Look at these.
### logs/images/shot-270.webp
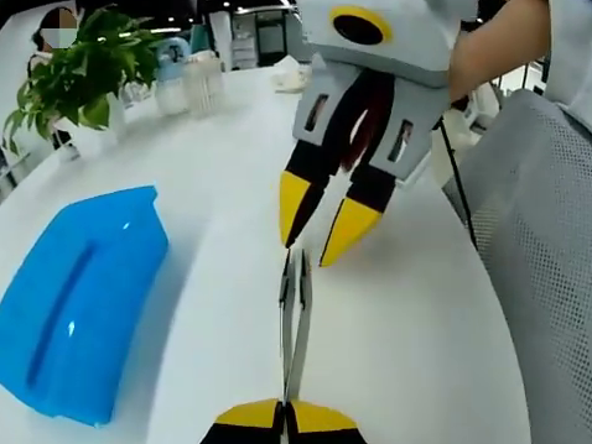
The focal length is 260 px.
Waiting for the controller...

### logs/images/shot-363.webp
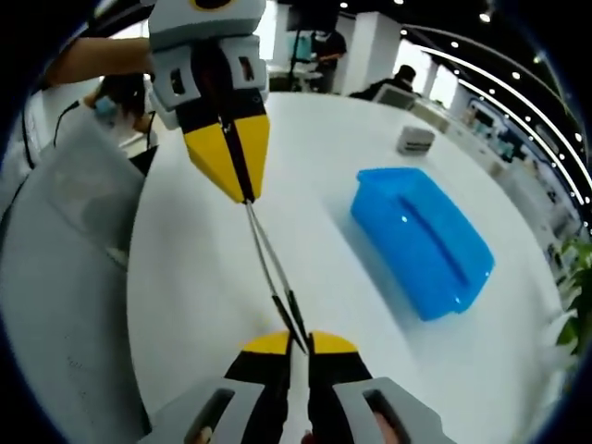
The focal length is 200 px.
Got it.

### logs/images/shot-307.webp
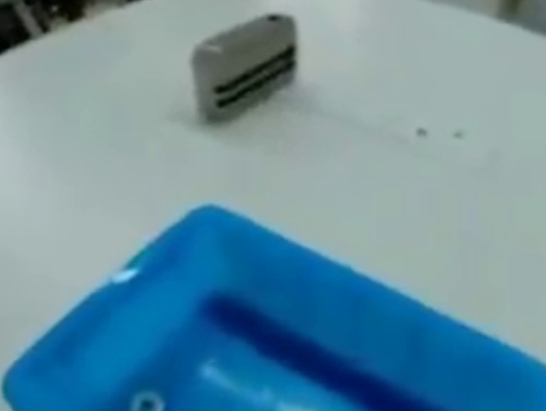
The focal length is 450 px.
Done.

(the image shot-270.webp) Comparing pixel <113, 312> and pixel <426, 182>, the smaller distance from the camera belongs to pixel <113, 312>.
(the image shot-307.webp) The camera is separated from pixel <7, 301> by 227 millimetres.
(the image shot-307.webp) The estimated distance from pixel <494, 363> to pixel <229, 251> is 121 millimetres.
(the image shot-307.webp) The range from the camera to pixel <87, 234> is 270 millimetres.
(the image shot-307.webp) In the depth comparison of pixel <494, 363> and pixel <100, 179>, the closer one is pixel <494, 363>.
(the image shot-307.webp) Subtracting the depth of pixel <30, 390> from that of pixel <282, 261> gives 51 millimetres.
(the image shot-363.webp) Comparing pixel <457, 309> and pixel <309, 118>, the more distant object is pixel <309, 118>.
